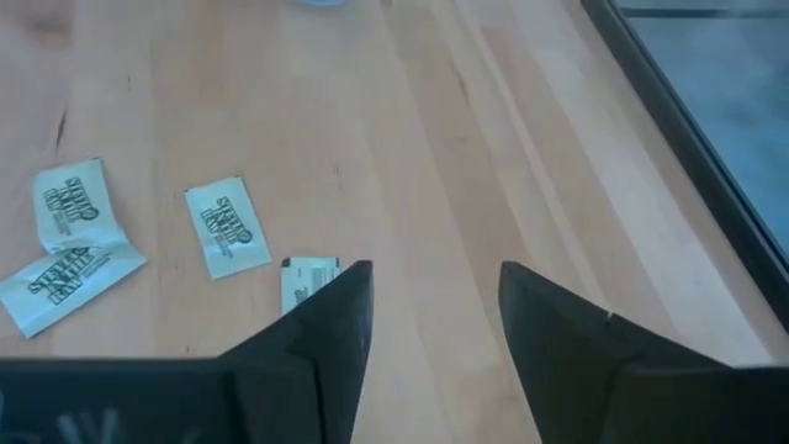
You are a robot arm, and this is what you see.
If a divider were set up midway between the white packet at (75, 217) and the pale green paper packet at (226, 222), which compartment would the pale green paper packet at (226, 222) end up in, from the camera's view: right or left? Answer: Right.
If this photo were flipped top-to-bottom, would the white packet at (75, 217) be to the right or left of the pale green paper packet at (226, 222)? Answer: Left.
